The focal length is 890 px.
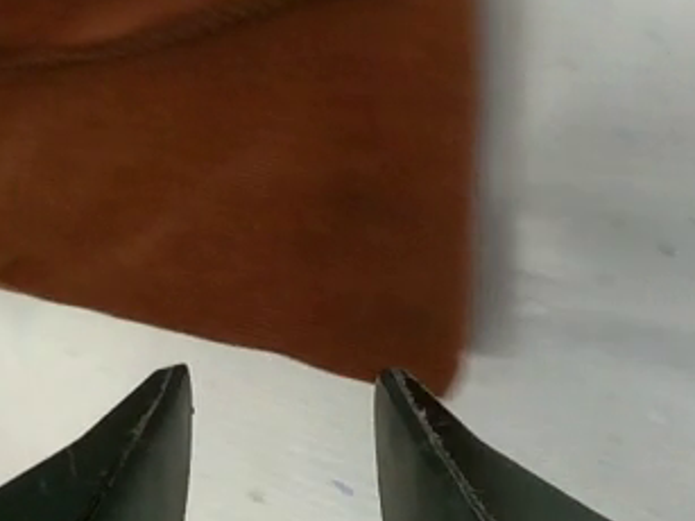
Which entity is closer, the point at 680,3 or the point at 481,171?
the point at 680,3

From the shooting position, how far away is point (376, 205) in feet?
0.659

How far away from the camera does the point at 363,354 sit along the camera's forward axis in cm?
20.8

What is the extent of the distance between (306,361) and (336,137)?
5.4cm

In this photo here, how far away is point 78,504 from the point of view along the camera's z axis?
0.086 meters

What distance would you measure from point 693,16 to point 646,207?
0.037m

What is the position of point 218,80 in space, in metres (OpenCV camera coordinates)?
(-0.031, -0.043, 0.212)

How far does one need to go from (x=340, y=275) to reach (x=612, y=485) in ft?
0.256

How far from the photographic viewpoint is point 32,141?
0.249m

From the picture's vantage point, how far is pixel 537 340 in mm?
203

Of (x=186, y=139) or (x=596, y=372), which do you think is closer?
(x=596, y=372)

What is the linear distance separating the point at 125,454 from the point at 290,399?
0.466 feet

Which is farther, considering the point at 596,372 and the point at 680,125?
the point at 596,372

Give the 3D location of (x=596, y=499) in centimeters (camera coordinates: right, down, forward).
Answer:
(5.7, 5.5, 20.7)

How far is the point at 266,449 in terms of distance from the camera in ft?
0.823

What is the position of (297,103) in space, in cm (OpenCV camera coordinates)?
(-1.2, -3.6, 20.3)

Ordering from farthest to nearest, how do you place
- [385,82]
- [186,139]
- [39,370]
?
[39,370]
[186,139]
[385,82]

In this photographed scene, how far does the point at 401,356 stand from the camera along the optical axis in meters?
0.204

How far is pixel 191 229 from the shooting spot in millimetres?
228

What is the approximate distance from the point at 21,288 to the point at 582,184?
162 millimetres

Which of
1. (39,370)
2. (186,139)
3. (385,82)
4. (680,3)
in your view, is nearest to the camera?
(680,3)

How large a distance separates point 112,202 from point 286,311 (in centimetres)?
6.2

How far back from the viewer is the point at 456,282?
194 millimetres
